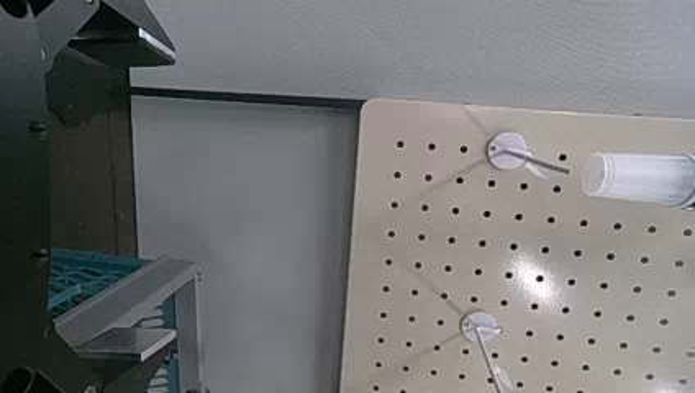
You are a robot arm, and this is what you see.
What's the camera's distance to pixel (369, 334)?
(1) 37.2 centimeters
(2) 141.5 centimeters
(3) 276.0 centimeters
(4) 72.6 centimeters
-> (1) 37.2 centimeters
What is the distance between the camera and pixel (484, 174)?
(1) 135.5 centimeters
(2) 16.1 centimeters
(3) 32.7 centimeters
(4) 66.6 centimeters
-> (3) 32.7 centimeters
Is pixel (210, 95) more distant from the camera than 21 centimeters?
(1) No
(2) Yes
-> (2) Yes
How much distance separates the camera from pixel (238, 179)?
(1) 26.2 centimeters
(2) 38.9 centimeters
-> (2) 38.9 centimeters
